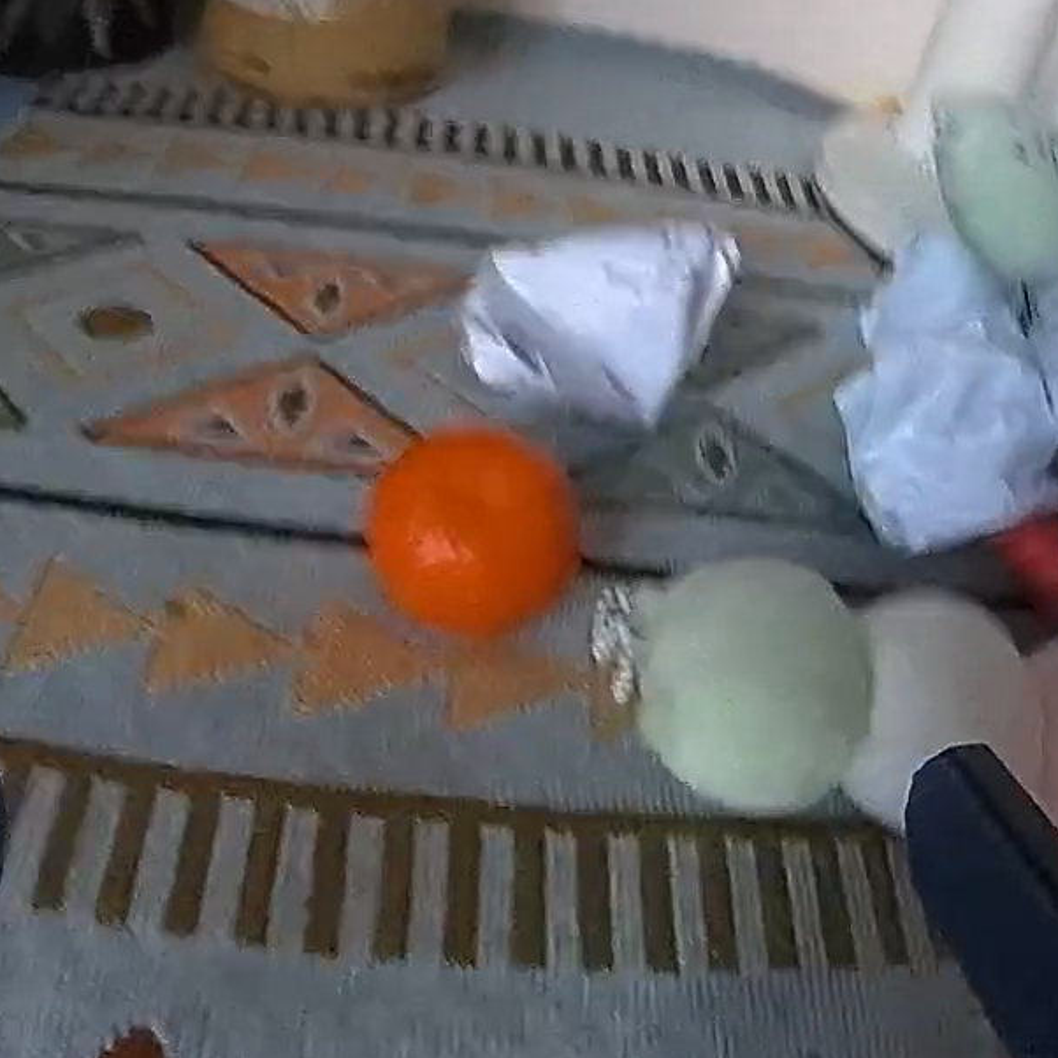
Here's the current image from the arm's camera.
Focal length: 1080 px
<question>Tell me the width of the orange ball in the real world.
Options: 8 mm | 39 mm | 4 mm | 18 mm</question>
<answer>39 mm</answer>
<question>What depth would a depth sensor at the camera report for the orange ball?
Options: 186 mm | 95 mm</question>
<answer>186 mm</answer>
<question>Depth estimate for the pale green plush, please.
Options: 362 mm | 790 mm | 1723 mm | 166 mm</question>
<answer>166 mm</answer>
